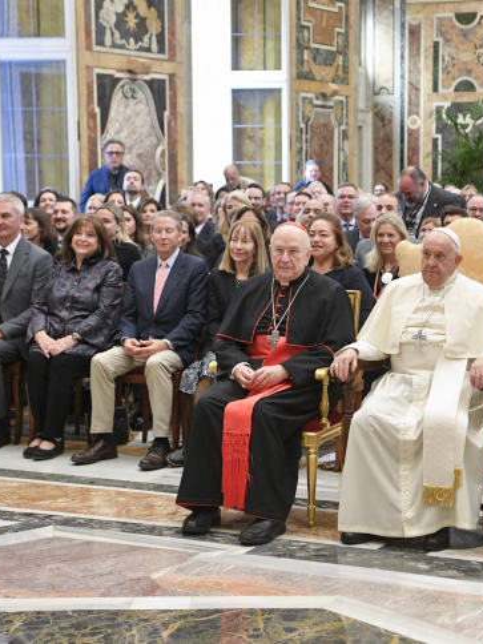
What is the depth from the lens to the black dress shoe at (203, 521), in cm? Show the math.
Edge pixels: (183, 521), (220, 521)
Real size across the line of sight ≈ 15.6 cm
Apparent size = 220 − 183 = 37 px
Focal length ≈ 1040 px
Distance = focal length × real size / apparent size = 1040 × 15.6 / 37 = 438.5 cm
